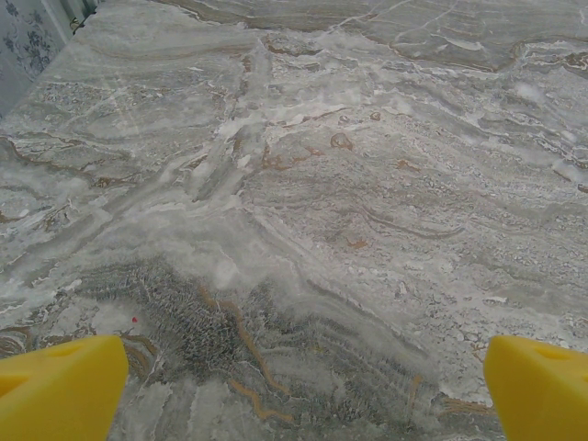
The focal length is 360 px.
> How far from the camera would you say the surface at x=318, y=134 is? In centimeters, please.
23.0
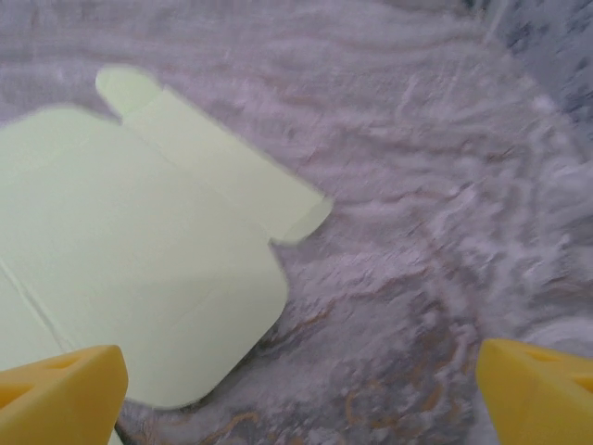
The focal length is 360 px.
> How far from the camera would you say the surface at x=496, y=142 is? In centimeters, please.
24.5
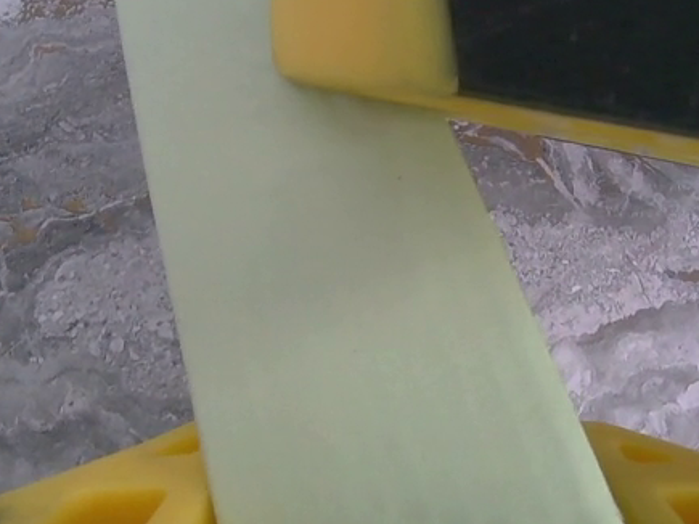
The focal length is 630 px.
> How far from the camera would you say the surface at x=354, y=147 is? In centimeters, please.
7.4
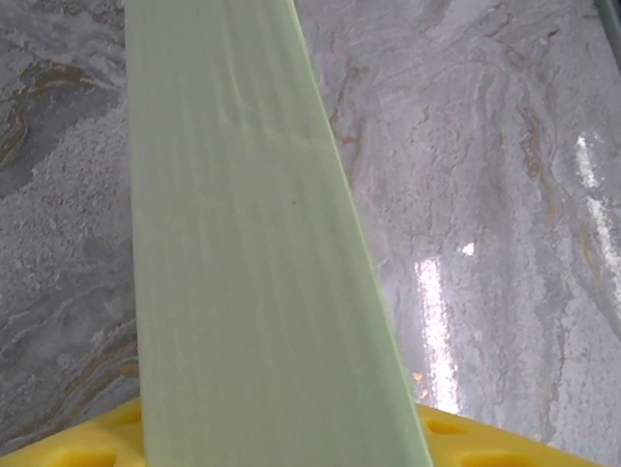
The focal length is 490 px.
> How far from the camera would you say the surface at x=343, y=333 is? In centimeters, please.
6.3
